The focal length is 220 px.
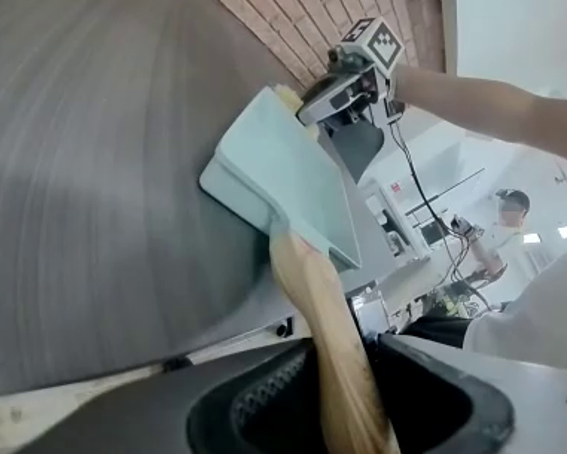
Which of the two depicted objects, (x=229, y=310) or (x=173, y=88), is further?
(x=173, y=88)

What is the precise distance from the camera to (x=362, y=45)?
23.7cm

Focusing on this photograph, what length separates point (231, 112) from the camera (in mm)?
265

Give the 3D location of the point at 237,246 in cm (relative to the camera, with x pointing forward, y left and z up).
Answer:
(16.8, 3.4, -1.4)

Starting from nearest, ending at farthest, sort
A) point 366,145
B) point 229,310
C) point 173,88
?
1. point 229,310
2. point 173,88
3. point 366,145

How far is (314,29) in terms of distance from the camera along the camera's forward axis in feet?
2.096

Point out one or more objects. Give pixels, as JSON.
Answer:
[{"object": "pan", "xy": [280, 165]}]

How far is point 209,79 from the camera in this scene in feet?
0.843

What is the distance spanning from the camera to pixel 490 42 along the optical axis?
56.2 centimetres

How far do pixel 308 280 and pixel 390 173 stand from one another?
1.469 meters

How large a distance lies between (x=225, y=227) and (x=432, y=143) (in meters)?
1.505

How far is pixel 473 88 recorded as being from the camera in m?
0.242

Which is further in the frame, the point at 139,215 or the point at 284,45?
the point at 284,45

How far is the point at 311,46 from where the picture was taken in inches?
27.62

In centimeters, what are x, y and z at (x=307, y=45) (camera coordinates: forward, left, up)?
(69.3, -5.2, 66.1)

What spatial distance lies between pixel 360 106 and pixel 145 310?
366mm

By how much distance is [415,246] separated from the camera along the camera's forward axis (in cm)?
117.2

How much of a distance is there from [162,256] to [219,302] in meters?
0.041
